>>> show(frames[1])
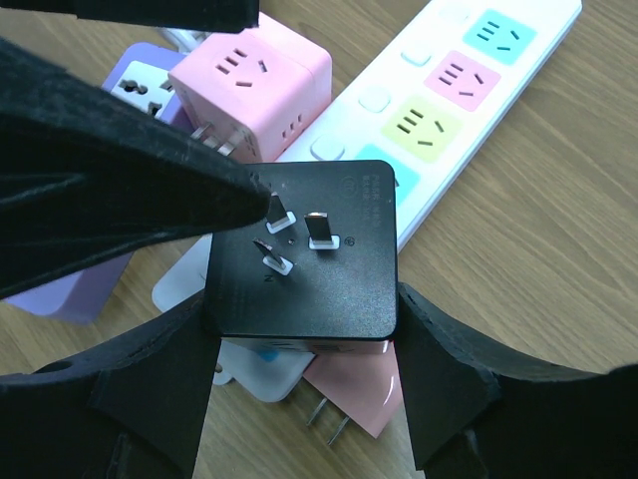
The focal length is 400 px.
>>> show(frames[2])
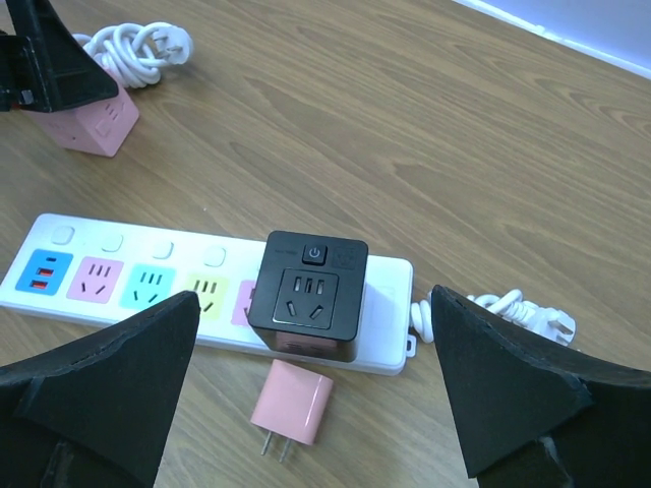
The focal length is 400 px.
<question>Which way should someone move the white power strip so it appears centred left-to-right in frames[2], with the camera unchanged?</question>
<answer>right</answer>
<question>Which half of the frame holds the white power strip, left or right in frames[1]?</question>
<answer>right</answer>
